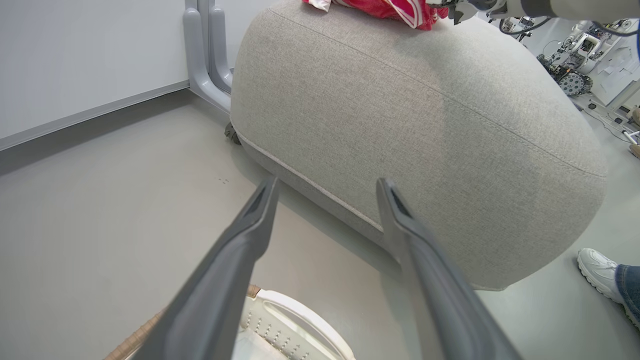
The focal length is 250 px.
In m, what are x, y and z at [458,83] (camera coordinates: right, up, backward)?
(0.172, 0.134, -0.296)

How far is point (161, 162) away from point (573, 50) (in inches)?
146.01

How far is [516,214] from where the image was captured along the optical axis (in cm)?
29.2

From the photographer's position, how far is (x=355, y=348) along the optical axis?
1.245 ft

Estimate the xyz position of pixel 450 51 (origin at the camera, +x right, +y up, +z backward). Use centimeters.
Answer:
(18.0, 19.3, -32.7)

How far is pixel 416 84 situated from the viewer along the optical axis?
299 mm

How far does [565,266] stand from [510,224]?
563 mm

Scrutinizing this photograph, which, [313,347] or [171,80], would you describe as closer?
[313,347]

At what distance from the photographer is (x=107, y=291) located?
341 millimetres

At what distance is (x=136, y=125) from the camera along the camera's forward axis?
1.867 ft

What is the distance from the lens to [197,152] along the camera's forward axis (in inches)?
22.40

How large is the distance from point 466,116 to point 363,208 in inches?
7.69

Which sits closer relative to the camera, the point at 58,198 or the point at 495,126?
the point at 495,126

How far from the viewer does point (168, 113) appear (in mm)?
623

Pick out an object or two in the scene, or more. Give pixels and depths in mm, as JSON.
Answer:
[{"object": "grey post", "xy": [205, 55], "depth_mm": 599}, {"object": "grey seat", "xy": [425, 125], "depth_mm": 301}]

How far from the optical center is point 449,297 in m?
0.06

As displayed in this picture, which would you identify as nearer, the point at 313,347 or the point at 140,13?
the point at 313,347

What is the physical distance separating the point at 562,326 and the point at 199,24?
3.456 feet
